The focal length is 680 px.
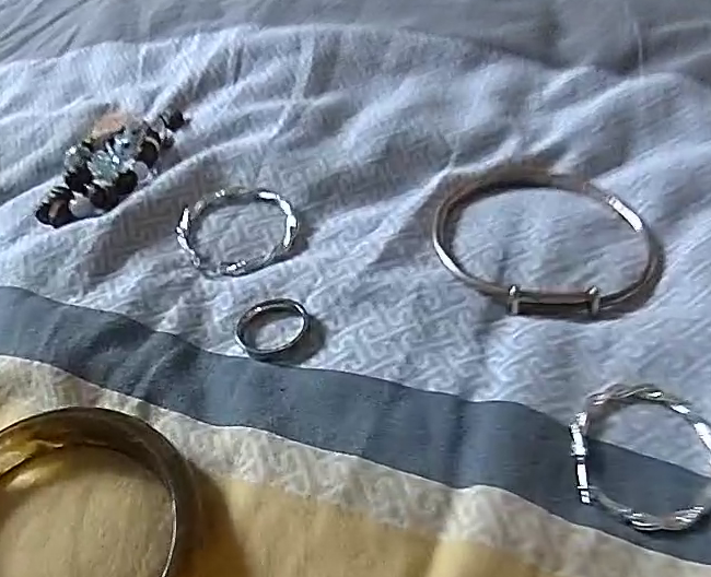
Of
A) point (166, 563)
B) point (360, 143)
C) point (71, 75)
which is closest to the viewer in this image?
point (166, 563)

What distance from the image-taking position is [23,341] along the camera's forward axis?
0.619 feet

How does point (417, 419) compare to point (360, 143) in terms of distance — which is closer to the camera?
point (417, 419)

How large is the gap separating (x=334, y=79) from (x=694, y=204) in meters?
0.147

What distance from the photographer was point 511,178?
22.5 cm

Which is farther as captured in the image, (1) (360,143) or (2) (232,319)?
(1) (360,143)

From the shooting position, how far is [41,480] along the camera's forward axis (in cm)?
15.4

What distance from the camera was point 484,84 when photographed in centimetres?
26.5

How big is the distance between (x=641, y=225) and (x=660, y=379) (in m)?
0.061

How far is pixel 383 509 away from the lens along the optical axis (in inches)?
5.66

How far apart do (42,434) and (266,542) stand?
69mm

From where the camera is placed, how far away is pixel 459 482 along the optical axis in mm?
146

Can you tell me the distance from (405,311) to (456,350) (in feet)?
0.064

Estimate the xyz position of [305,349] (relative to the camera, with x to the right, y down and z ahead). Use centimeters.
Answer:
(-1.3, 1.6, 18.0)

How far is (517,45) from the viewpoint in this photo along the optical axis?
286mm

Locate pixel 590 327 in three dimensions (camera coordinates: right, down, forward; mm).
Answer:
(64, 7, 177)

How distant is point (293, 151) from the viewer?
0.243m

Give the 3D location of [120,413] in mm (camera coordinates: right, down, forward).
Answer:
(-59, 31, 161)

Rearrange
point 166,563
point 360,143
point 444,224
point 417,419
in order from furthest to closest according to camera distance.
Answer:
point 360,143, point 444,224, point 417,419, point 166,563

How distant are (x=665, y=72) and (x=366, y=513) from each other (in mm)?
232

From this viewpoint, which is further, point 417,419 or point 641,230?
point 641,230

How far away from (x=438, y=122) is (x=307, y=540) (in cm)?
16.6

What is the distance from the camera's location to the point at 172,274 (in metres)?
0.205
